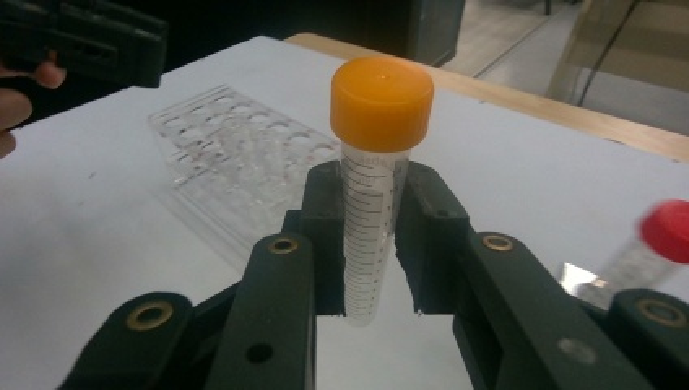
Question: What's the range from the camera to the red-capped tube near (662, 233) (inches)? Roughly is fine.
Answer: Around 5 inches

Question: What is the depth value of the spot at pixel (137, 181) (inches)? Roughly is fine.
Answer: Around 13 inches

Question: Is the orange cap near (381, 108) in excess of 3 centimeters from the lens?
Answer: Yes

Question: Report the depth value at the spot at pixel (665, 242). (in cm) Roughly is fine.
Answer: Around 12 centimeters

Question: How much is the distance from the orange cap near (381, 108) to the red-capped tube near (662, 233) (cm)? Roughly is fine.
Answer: Around 12 centimeters

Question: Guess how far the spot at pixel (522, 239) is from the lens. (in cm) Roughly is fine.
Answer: Around 28 centimeters

